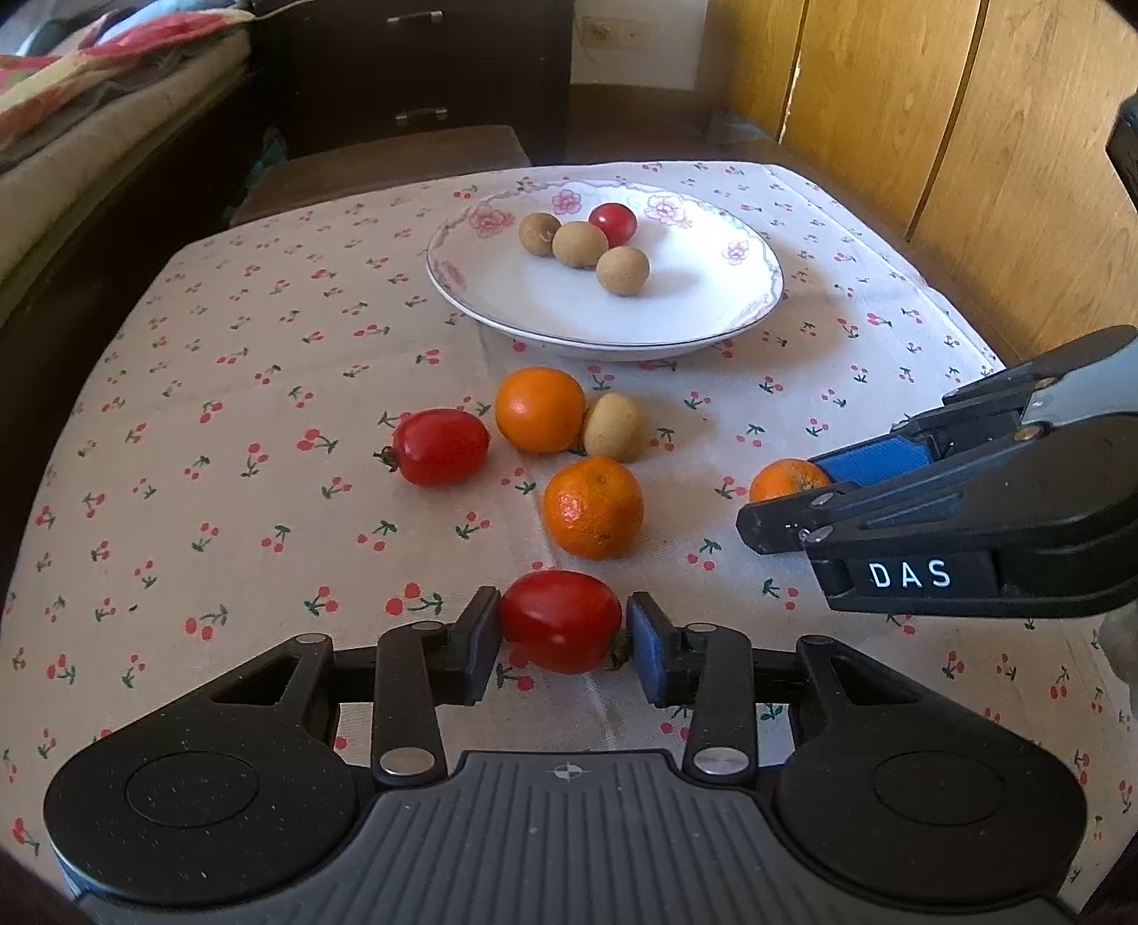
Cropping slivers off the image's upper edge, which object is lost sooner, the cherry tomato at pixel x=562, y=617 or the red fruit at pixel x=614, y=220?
The red fruit
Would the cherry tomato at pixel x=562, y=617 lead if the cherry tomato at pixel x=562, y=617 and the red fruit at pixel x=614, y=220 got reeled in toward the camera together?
Yes
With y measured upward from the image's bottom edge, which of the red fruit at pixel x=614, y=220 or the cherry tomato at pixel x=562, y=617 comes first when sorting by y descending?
The red fruit
